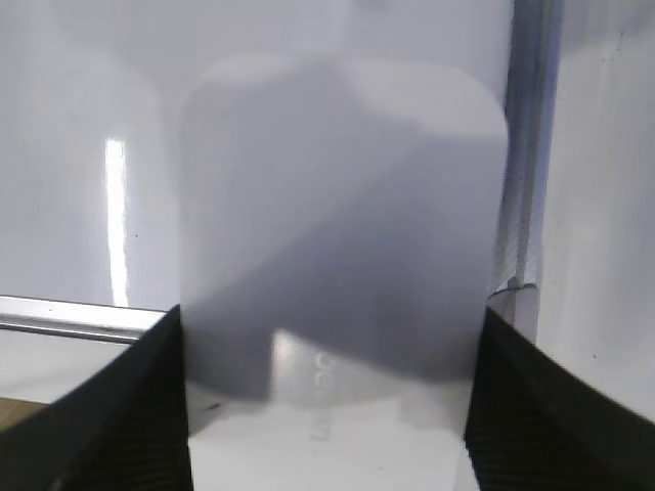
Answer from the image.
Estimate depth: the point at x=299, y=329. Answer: About 0.101m.
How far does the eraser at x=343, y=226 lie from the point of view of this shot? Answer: The camera is 0.096m from the eraser at x=343, y=226.
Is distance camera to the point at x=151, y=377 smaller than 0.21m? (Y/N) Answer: Y
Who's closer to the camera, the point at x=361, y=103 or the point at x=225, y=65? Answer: The point at x=361, y=103 is nearer.
